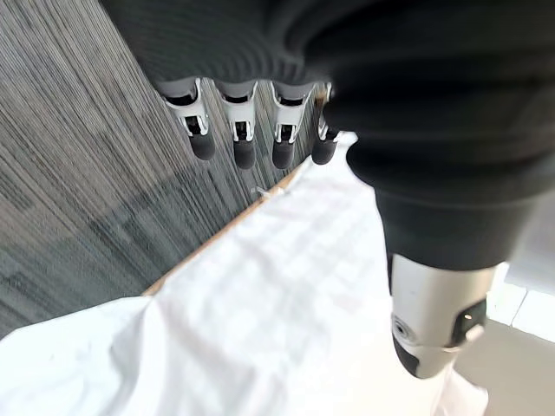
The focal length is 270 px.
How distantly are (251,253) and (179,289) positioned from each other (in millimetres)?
114

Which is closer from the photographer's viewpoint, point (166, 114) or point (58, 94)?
point (58, 94)

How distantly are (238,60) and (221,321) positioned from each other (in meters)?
0.34

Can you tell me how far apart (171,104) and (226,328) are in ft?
0.97

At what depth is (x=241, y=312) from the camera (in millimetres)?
361

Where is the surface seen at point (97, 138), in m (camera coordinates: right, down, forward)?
(-0.364, -0.168, 0.534)

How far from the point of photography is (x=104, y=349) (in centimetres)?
34.2

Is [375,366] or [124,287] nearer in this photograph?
[375,366]

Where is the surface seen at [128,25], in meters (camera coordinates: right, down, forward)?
(-0.036, -0.046, 0.063)

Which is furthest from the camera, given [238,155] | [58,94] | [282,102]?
[58,94]

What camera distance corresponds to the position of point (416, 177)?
5.5 centimetres

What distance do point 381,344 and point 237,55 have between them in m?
0.36

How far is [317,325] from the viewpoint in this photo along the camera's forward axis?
1.131 feet

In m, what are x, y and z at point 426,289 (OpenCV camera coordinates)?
(0.037, 0.017, 0.070)

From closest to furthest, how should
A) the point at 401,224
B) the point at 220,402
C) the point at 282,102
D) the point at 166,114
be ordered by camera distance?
the point at 401,224 < the point at 282,102 < the point at 220,402 < the point at 166,114

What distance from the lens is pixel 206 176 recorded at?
729mm

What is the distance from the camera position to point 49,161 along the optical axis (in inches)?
19.56

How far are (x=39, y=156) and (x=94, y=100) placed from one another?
141mm

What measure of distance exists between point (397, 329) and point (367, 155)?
5.7cm

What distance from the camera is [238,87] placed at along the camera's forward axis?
0.375ft

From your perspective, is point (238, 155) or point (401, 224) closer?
point (401, 224)

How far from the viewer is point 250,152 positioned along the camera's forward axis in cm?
18.2

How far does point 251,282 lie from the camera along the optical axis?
39.0cm
